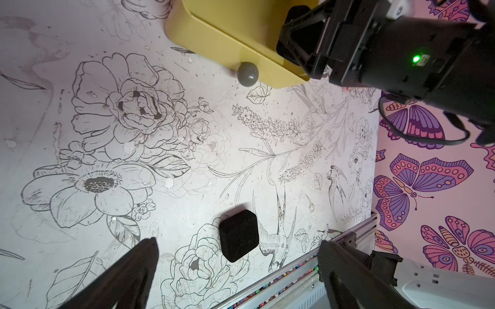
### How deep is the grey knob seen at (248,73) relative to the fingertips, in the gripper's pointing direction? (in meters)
0.170 meters

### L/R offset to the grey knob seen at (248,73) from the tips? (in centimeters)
1.1 centimeters to the right

